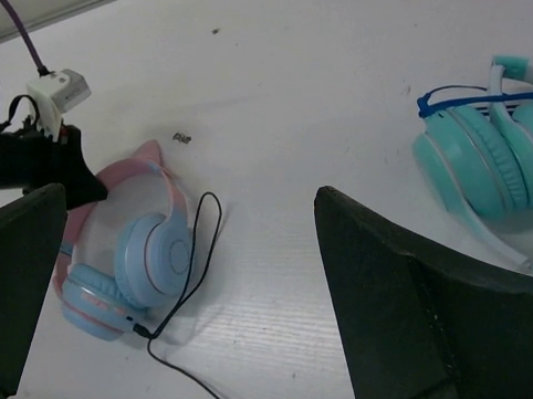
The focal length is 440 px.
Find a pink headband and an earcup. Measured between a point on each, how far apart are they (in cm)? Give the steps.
Pink headband: pixel (145, 163), depth ≈ 52.6 cm
Earcup: pixel (96, 307), depth ≈ 39.3 cm
Offset in the image plane ≈ 12.7 cm
Depth offset = 52.6 - 39.3 = 13.3 cm
Total distance = sqrt(offset in the image plane^2 + depth offset^2) = sqrt(12.7^2 + 13.3^2) = 18.4 cm
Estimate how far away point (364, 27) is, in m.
0.484
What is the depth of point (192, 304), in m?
0.431
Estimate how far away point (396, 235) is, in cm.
9.7
